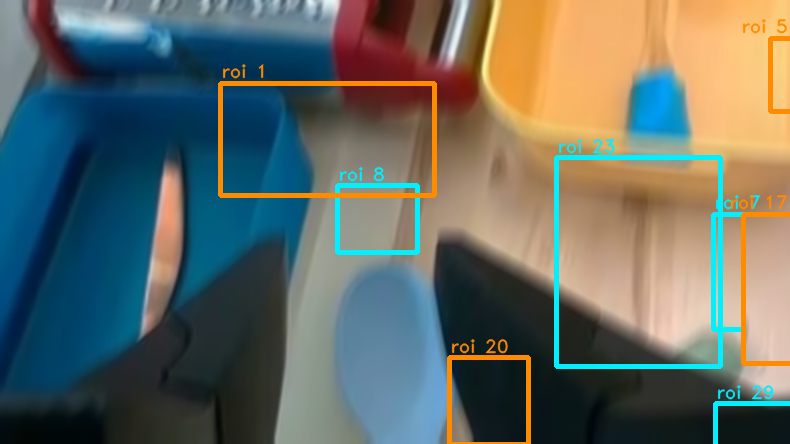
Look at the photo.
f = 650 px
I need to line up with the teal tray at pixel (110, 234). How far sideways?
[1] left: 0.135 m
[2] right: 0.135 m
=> [1] left: 0.135 m
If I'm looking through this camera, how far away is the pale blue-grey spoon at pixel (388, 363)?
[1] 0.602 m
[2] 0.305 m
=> [2] 0.305 m
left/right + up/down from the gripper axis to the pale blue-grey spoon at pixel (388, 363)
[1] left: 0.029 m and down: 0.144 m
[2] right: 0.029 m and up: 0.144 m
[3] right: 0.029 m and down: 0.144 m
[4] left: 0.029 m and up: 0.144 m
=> [3] right: 0.029 m and down: 0.144 m
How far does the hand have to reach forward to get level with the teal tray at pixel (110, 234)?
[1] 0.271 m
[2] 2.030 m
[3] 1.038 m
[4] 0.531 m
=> [1] 0.271 m
